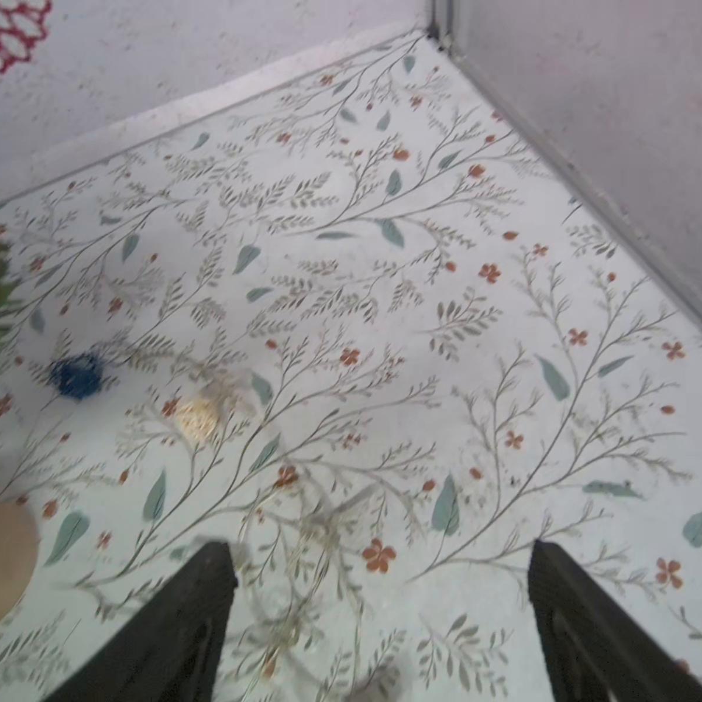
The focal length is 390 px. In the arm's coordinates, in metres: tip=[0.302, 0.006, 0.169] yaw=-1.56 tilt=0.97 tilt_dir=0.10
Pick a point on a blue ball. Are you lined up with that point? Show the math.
Blue ball: at (76, 371)
Spot straight below the gripper: (417, 572)
Error right in the image ≈ -0.254 m
Error up in the image ≈ 0.123 m
Image right, in the arm's axes = (cos(yaw), sin(yaw)) = (cos(-1.56), sin(-1.56)) = (0.011, -1.000)
Image up, in the arm's axes = (-sin(yaw), cos(yaw)) = (1.000, 0.011)
Move = error right * image right + error up * image up = -0.254 * (0.011, -1.000) + 0.123 * (1.000, 0.011) = (0.120, 0.255) m
Goal = tip + move = (0.302, 0.006) + (0.120, 0.255) = (0.422, 0.261) m
Length of the move = sqrt(0.120^2 + 0.255^2) = 0.282 m
Lined up (within 0.02 m)? 0.282 >= 0.02, so no
